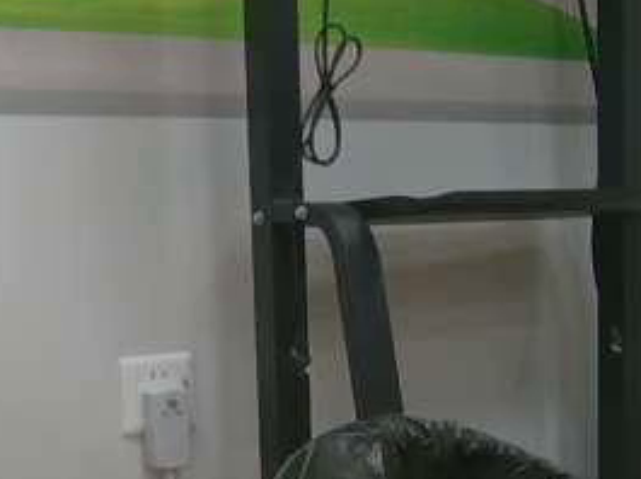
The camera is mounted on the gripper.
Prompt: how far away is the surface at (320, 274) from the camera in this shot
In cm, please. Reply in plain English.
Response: The surface at (320, 274) sits about 115.0 centimetres away.

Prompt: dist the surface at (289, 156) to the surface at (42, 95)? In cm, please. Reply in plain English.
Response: That's roughly 26.0 centimetres.

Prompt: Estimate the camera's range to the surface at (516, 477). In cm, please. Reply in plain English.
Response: About 29.2 centimetres from the camera.

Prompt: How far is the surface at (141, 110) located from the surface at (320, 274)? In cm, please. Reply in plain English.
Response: It comes to 28.8 centimetres.

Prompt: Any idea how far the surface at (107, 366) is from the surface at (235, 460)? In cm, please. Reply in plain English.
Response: Approximately 19.6 centimetres.

